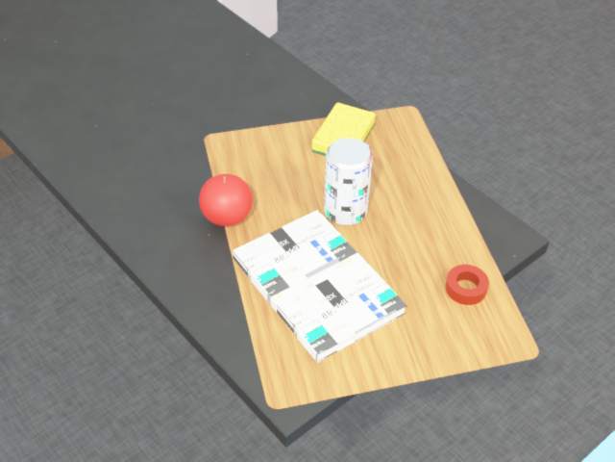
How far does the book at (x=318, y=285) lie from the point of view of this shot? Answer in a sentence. Relative to the camera, the book at (x=318, y=285) sits at a depth of 122 cm.
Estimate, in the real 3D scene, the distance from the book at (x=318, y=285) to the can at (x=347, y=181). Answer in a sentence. From the book at (x=318, y=285) to the can at (x=347, y=181) it is 15 cm.
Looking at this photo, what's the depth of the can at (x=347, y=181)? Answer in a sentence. Measured from the camera, the can at (x=347, y=181) is 125 cm away.
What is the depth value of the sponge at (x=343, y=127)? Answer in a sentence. From the lens, the sponge at (x=343, y=127) is about 143 cm away.
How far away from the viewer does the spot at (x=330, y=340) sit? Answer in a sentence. The spot at (x=330, y=340) appears at a camera distance of 115 cm.
